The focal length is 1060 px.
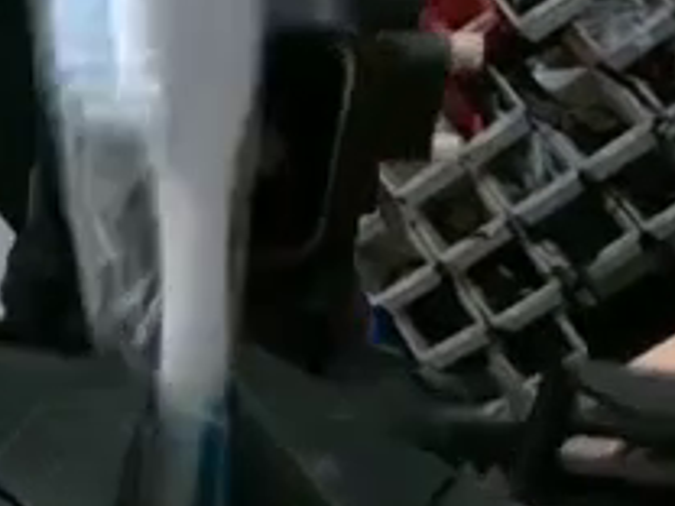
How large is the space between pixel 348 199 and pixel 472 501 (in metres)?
0.101

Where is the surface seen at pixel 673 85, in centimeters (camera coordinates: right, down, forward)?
(61.3, -32.1, 220.4)

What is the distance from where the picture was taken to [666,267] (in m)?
2.252

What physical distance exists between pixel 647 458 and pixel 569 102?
6.805ft

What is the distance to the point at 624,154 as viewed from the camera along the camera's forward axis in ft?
7.188

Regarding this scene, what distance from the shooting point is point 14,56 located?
214 millimetres

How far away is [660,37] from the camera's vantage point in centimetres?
213.8

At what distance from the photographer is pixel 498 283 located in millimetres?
2247

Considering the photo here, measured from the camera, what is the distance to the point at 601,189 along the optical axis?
7.263 ft

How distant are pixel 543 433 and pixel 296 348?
39 millimetres

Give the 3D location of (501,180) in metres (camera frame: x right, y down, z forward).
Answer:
(0.305, -0.146, 2.220)

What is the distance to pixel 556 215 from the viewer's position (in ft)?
7.314

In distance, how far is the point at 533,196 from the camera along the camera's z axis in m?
2.198

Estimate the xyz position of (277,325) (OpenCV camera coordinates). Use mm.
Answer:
(-10, 12, 174)

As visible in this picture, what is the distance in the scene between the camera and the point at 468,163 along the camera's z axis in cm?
219.9
